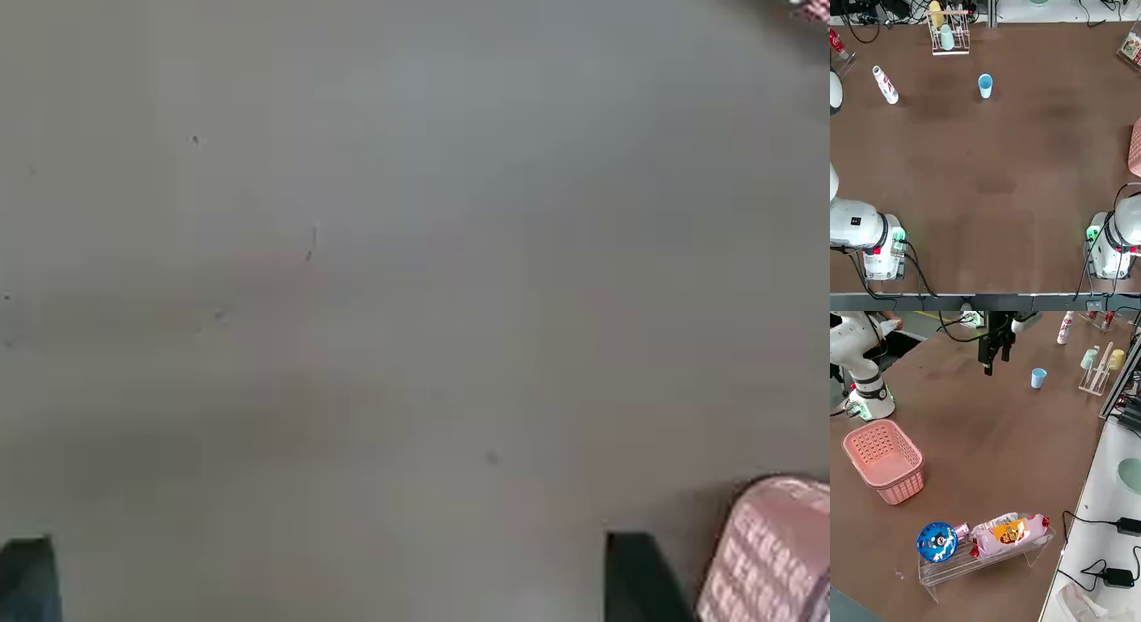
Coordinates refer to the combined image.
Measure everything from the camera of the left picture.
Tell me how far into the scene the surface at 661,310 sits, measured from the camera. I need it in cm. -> 60.4
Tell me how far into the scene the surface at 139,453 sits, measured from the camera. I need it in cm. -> 60.1
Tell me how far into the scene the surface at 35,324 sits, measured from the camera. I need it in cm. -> 58.5
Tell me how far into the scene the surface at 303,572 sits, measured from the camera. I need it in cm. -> 61.8
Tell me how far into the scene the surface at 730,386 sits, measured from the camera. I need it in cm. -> 61.4
